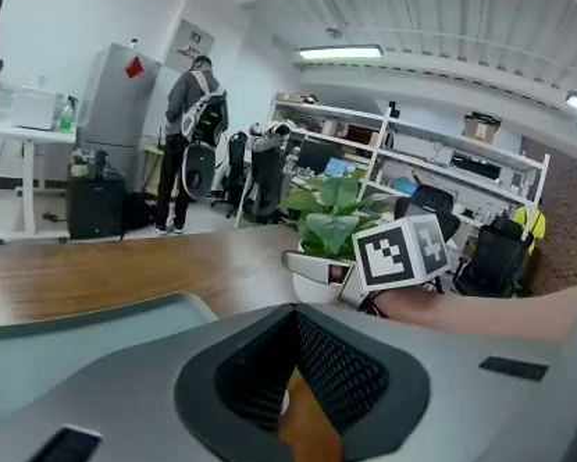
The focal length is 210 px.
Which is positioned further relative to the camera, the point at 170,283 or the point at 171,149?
the point at 171,149

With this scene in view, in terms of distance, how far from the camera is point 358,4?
4.704 ft

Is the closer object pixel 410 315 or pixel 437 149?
pixel 410 315

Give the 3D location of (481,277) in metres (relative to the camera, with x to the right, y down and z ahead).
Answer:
(1.954, 0.559, 1.704)

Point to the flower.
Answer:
[335,210]

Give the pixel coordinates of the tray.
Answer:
[66,331]

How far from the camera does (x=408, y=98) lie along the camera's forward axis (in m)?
2.615

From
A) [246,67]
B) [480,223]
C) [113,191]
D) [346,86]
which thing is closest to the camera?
[113,191]

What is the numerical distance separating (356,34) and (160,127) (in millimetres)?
2819

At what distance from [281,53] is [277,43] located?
0.189 meters

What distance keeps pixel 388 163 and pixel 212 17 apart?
310.0 cm

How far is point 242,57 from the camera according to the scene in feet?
7.854

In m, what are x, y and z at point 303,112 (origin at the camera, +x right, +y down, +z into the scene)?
(0.260, -2.061, 3.270)

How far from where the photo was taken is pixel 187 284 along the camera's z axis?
0.375 metres

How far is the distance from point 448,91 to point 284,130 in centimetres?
261.6

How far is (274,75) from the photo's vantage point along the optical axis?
9.788 ft

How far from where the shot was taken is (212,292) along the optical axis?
1.255ft

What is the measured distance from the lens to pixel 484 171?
3230 mm

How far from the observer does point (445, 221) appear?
1.330 metres
